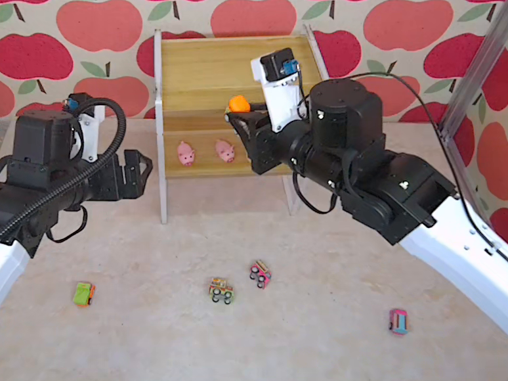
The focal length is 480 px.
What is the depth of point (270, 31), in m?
1.08
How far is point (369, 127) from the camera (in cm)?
47.8
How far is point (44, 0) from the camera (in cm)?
101.1
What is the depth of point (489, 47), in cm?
106.0
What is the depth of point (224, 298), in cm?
92.1
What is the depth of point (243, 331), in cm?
89.8
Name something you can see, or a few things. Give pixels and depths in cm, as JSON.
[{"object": "pink teal toy car", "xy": [400, 323], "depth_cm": 87.5}, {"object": "green pink toy bus", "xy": [219, 291], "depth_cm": 91.5}]
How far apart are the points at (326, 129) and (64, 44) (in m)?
0.78
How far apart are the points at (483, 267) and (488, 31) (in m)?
0.82
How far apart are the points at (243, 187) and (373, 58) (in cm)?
42.8
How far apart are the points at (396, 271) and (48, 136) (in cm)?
76.5
